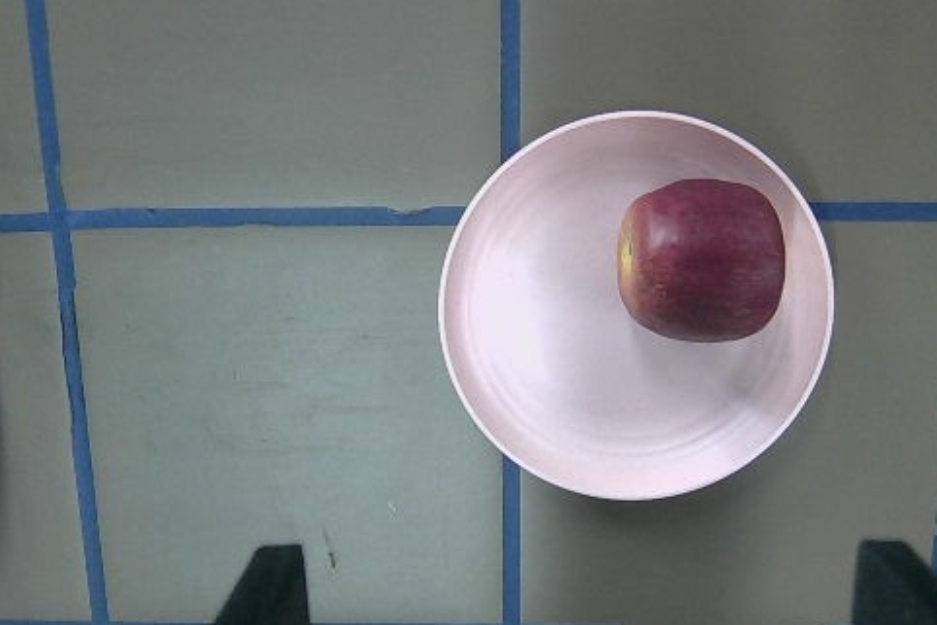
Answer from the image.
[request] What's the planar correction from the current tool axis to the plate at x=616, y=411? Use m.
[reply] 0.036 meters to the right, then 0.064 meters down
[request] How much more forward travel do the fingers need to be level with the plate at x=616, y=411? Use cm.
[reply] 32.0 centimeters
